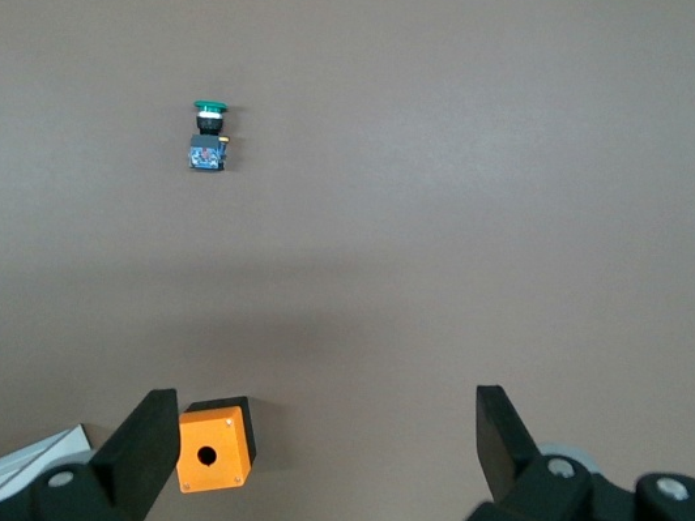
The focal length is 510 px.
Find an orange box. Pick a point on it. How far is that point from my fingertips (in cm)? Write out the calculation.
Where the fingertips would meet: at (327, 396), depth ≈ 16.4 cm
Orange box: at (217, 457), depth ≈ 55.9 cm
Forward = object depth - fingertip depth = 55.9 - 16.4 = 39.5 cm
Right of the fingertips ≈ -14.9 cm
Down from the fingertips ≈ 21.3 cm
Distance = sqrt(forward^2 + right^2 + down^2) = sqrt(39.5^2 + (-14.9)^2 + 21.3^2) = 47.3 cm
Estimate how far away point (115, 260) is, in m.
0.618
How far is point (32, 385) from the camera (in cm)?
62.7
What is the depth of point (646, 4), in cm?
58.4
